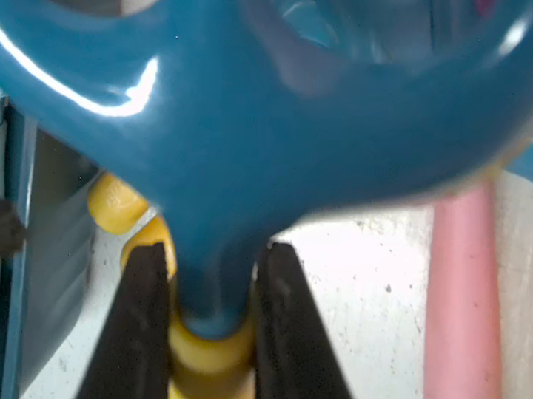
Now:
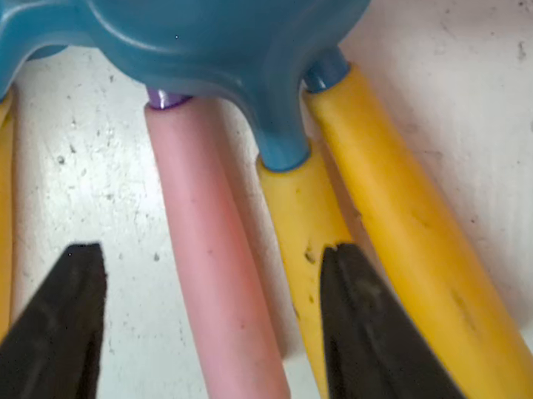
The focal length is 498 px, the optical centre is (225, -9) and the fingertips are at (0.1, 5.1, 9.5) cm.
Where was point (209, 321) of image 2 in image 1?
[454, 363]
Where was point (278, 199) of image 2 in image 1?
out of view
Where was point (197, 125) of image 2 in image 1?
[484, 195]
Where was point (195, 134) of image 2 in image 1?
[482, 201]
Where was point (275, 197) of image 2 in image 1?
out of view
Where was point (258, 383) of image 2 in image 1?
out of view
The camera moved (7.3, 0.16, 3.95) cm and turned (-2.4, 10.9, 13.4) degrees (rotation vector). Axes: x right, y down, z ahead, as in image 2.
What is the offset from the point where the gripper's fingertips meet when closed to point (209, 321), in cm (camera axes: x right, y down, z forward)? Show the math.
In image 1: (454, 363)
Lens distortion: small
With the camera's turn undone = (454, 363) rotated by (2.4, -10.9, -13.4) degrees = (411, 259)
Parallax in x = 411 - 209 = 202 px
Pixels from centre = 411 - 225 = 186 px
Depth = (focal length * move right - pixels from centre * move ahead) / parallax = (498 * 7.3 - 186 * 3.95) / 202 = (3635.4 - 734.7) / 202 = 2900.7 / 202 = 14.4 cm
Right of the camera ~ -0.5 cm
Down from the camera ~ 8.9 cm
From the fingertips = (right, down, depth) - fingertips = (-0.5, 8.9, 14.4) - (0.1, 5.1, 9.5) = (-0.6, 3.8, 4.9) cm
Between the fingers? no
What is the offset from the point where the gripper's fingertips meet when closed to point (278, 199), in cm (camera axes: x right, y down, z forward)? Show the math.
In image 1: out of view, so can't triangulate
Depth by eye ~ 12.6 cm
Right of the camera ~ 1.4 cm
Down from the camera ~ 4.9 cm
From the fingertips = (right, down, depth) - fingertips = (1.4, 4.9, 12.6) - (0.1, 5.1, 9.5) = (1.3, -0.2, 3.1) cm
Between the fingers? no
